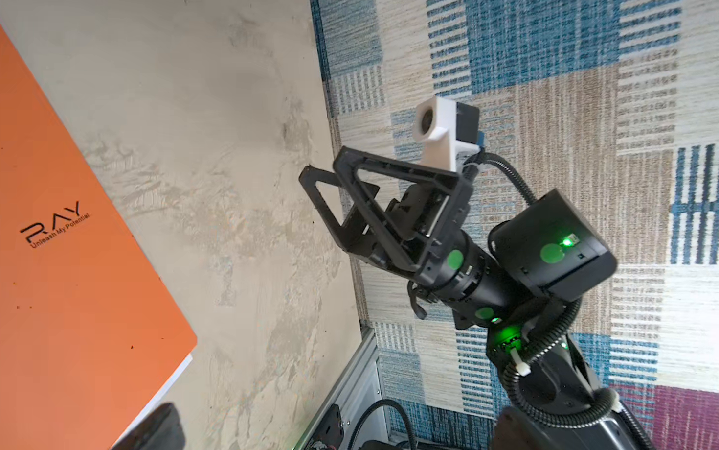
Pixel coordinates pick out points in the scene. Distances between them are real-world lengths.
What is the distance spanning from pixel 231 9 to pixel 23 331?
0.374 m

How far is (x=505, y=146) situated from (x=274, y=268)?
1.386ft

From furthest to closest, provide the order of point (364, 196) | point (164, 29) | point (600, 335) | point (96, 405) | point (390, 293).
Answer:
point (390, 293), point (600, 335), point (164, 29), point (96, 405), point (364, 196)

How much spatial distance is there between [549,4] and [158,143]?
557 mm

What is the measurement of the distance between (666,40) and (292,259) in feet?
1.916

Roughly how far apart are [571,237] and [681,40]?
42.3cm

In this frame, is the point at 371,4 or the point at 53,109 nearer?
the point at 53,109

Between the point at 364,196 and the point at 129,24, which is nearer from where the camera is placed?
the point at 364,196

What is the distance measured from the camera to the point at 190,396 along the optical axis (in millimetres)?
317

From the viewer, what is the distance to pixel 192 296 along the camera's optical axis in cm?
32.6

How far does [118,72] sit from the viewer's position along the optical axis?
0.276 metres

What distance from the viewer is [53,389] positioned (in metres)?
0.219

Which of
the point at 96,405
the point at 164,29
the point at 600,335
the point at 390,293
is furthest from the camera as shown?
the point at 390,293

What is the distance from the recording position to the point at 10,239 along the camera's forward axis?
204mm

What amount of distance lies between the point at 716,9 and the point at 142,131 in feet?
2.256

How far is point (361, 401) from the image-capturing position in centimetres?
67.2

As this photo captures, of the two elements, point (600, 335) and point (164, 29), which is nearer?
point (164, 29)

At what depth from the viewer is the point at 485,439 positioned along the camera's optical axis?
715 millimetres

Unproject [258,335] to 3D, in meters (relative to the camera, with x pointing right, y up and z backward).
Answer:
(-0.130, -0.132, -0.413)

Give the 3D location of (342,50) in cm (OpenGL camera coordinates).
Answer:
(-3.5, 30.8, -63.4)

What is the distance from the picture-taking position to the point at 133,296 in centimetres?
27.1

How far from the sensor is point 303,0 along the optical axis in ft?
1.824

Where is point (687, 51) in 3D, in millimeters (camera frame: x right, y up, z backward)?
(435, 213, -461)
